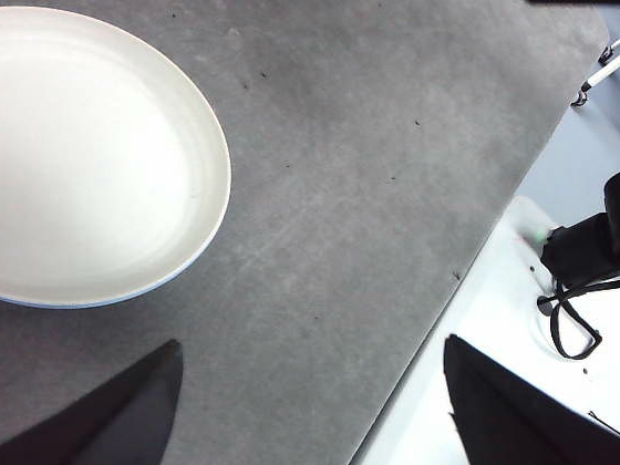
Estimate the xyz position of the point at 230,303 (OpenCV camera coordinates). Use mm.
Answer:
(-55, 50, 349)

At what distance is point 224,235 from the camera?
367 millimetres

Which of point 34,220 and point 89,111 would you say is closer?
point 34,220

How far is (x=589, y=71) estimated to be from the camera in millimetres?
714

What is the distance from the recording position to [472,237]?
18.82 inches

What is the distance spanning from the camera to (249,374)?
0.336m

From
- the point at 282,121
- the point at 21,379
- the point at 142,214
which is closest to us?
the point at 21,379

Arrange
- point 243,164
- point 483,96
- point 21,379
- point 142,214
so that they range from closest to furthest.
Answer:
1. point 21,379
2. point 142,214
3. point 243,164
4. point 483,96

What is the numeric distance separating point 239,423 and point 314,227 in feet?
0.516

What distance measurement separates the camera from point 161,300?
33.0cm

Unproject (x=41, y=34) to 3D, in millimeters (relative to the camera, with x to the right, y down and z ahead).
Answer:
(-173, -128, 327)

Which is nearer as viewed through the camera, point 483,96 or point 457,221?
point 457,221

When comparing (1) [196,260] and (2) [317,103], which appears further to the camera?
(2) [317,103]

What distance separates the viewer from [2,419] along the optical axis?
26.7 centimetres

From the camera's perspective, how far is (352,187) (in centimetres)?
43.6

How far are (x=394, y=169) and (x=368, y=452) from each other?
244 mm

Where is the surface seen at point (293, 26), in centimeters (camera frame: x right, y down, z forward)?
(-1.5, -19.5, 47.5)

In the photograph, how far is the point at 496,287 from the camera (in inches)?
18.39

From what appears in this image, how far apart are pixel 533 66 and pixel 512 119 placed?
117 mm

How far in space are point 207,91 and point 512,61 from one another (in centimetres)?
41.9

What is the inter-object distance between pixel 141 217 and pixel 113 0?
0.622 feet

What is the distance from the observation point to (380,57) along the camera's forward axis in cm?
51.8

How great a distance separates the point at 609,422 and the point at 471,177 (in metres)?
0.261
